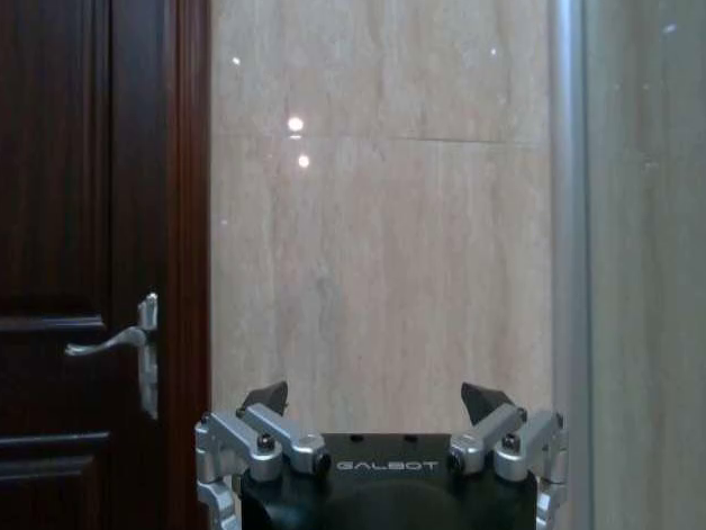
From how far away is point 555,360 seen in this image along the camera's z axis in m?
0.564

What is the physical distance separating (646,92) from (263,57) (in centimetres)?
59.7

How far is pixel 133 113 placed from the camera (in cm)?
61.4

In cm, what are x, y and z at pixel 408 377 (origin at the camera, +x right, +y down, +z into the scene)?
(8.3, 12.6, 54.4)

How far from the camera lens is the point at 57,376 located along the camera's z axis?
0.598m

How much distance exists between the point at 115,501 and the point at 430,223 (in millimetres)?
613

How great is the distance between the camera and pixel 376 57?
1.818ft

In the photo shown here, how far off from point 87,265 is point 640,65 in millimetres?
921

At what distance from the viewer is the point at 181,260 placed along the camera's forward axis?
50.1 centimetres

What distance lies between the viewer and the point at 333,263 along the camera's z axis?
0.539m

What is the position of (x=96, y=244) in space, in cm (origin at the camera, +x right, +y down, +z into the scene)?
(-42.4, -2.5, 60.5)

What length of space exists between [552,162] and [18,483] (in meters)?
0.934

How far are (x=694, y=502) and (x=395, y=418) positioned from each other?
490 millimetres

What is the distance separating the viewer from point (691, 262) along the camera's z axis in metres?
0.576

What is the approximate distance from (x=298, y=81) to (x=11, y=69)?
473mm

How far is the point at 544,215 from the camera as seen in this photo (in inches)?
22.52

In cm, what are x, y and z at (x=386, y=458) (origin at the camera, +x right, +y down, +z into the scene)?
(1.2, 5.3, 13.3)

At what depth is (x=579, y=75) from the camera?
54.5 centimetres
